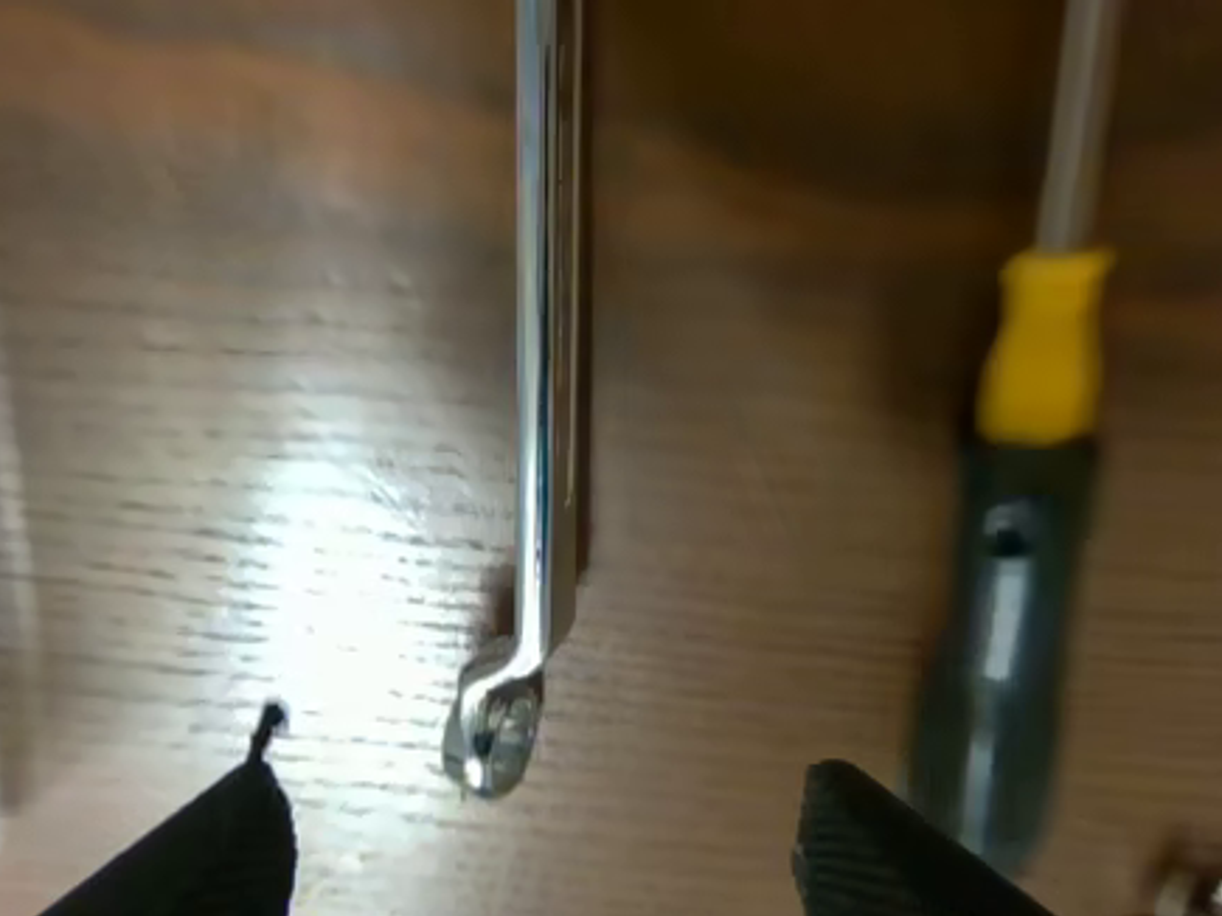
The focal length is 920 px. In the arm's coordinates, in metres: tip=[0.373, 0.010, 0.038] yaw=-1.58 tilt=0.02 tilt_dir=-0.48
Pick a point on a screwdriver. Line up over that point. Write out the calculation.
Screwdriver: at (987, 703)
Where the gripper would land: (537, 605)
Gap right in the picture ≈ 0.066 m
Gap up in the picture ≈ -0.010 m
Picture right, in the arm's axes = (cos(yaw), sin(yaw)) = (cos(-1.58), sin(-1.58)) = (-0.009, -1.000)
Picture up, in the arm's axes = (-sin(yaw), cos(yaw)) = (1.000, -0.009)
Move = gap right · picture right + gap up · picture up = 0.066 · (-0.009, -1.000) + (-0.010) · (1.000, -0.009) = (-0.011, -0.066) m
Goal = tip + move = (0.373, 0.010) + (-0.011, -0.066) = (0.362, -0.056) m
Distance to move = √((-0.011)² + (-0.066)²) = 0.067 m
Already lined up (within 0.02 m)? 0.067 ≥ 0.02, so no
